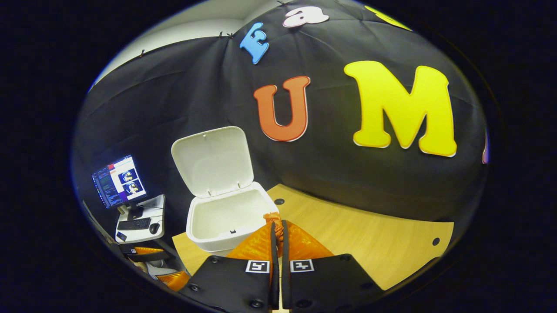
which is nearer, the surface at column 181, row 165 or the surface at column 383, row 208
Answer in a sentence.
In the depth comparison of the surface at column 181, row 165 and the surface at column 383, row 208, the closer one is the surface at column 181, row 165.
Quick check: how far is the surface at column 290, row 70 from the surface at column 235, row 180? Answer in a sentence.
The segment joining the surface at column 290, row 70 and the surface at column 235, row 180 has a length of 467 mm.
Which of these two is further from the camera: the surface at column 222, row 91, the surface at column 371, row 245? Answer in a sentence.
Comparing the surface at column 222, row 91 with the surface at column 371, row 245, the object at greater depth is the surface at column 222, row 91.
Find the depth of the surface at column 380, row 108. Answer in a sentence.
Measured from the camera, the surface at column 380, row 108 is 275 mm away.
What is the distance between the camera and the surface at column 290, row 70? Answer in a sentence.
The distance between the lens and the surface at column 290, row 70 is 406 mm.
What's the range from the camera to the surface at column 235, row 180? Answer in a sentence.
The surface at column 235, row 180 lies at roughly 376 mm from the camera.
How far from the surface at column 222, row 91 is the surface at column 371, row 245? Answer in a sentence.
Measured in 3D, the distance from the surface at column 371, row 245 to the surface at column 222, row 91 is 1033 mm.
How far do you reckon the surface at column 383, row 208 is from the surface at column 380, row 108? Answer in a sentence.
A straight line from the surface at column 383, row 208 to the surface at column 380, row 108 would be 404 mm long.
